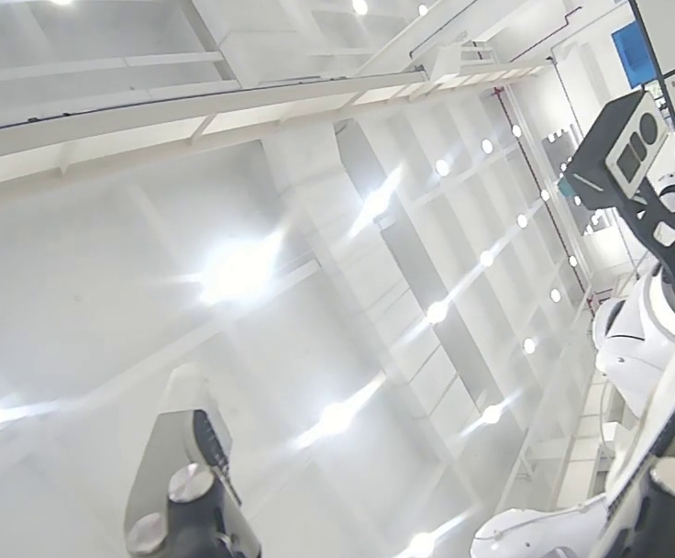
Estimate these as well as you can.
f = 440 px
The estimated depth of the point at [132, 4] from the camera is 3.594 m.
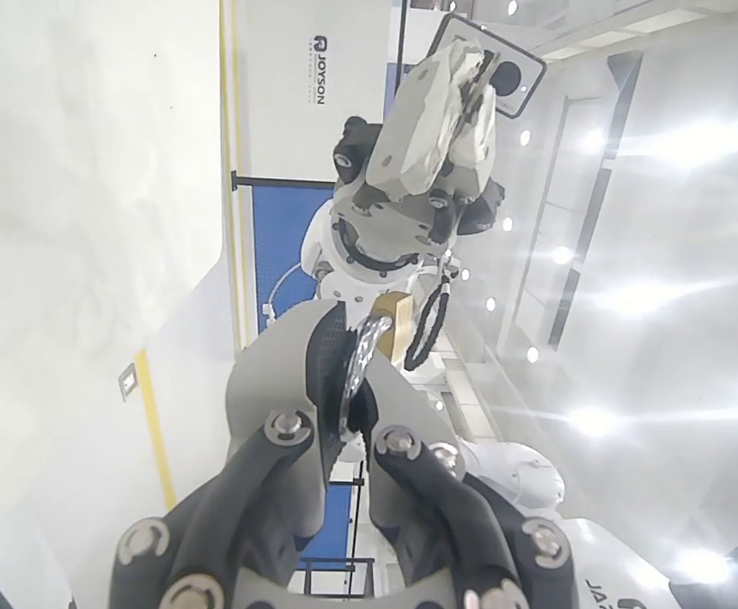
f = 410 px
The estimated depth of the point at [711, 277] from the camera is 2.950 m.
